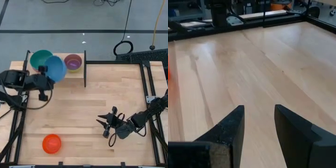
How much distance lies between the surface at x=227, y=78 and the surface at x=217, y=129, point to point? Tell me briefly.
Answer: Just about 0.27 metres.
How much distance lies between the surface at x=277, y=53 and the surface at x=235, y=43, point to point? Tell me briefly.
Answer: Just about 0.14 metres.
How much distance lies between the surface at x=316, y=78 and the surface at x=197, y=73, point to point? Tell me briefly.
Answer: Just about 0.27 metres.
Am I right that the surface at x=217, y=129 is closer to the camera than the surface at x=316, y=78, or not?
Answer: Yes.
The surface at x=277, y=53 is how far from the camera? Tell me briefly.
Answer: Somewhere near 0.43 metres.
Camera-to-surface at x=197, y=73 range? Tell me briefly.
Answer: About 0.35 metres from the camera.
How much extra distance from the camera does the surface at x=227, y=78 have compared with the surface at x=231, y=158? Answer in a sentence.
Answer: The surface at x=227, y=78 is farther by 0.27 metres.
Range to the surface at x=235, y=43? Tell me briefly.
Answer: Looks like 0.47 metres.
